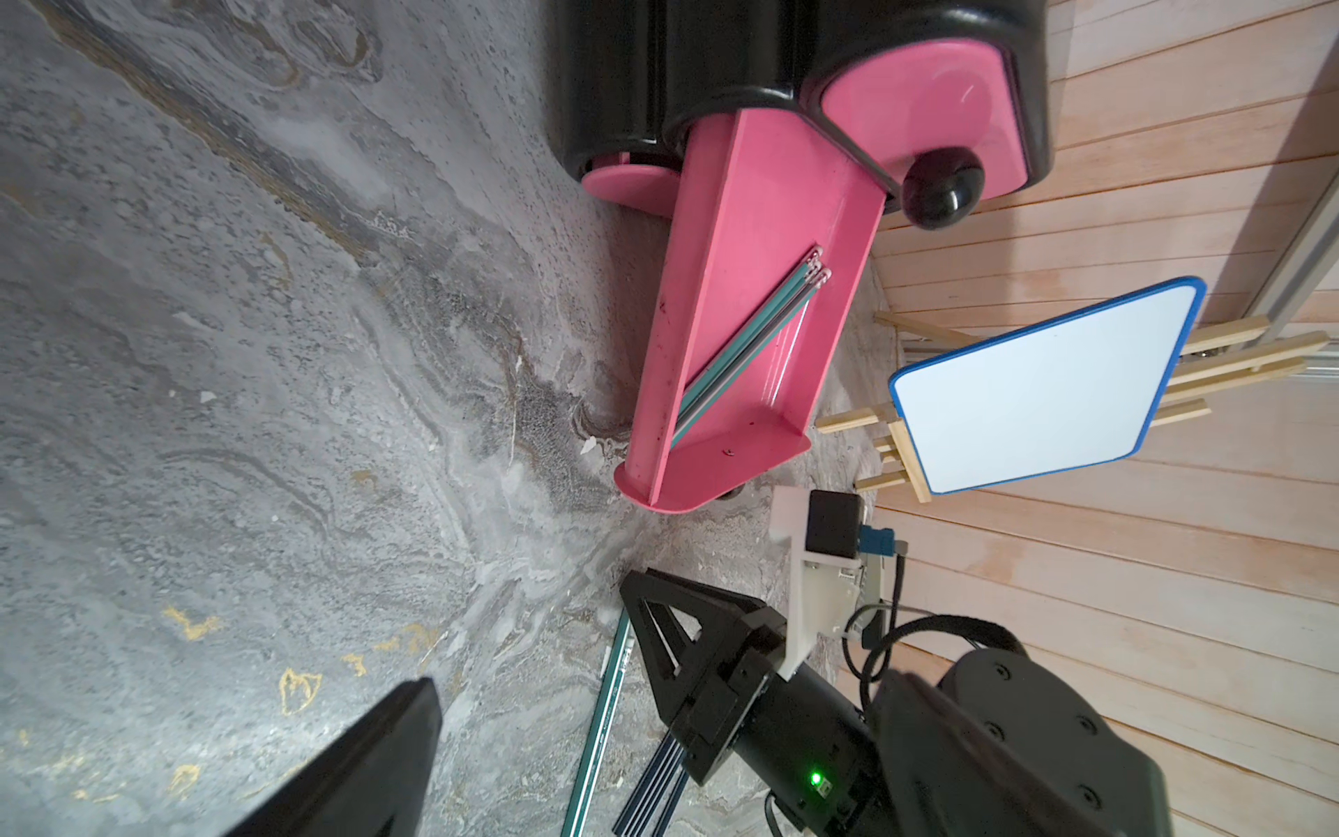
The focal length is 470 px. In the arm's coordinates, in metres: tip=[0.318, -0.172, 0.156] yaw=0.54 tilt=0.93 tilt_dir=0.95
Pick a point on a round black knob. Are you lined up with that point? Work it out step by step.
Round black knob: at (946, 176)
Spot straight below the gripper: (375, 532)
Offset right in the image ≈ 0.159 m
Offset up in the image ≈ 0.130 m
Image right, in the arm's axes = (cos(yaw), sin(yaw)) = (cos(0.54), sin(0.54)) = (0.858, 0.514)
Image up, in the arm's axes = (-sin(yaw), cos(yaw)) = (-0.514, 0.858)
Move = offset right × image right + offset up × image up = 0.159 × (0.858, 0.514) + 0.130 × (-0.514, 0.858) = (0.070, 0.193) m
Goal = tip + move = (0.318, -0.172) + (0.070, 0.193) = (0.388, 0.021) m
Distance to move = √(0.070² + 0.193²) = 0.205 m
Lined up (within 0.02 m)? 0.205 ≥ 0.02, so no
